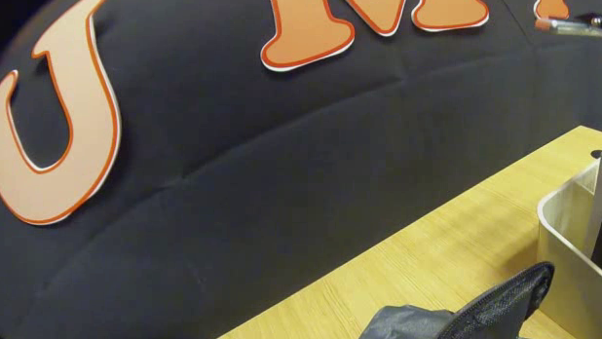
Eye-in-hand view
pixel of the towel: Not found.
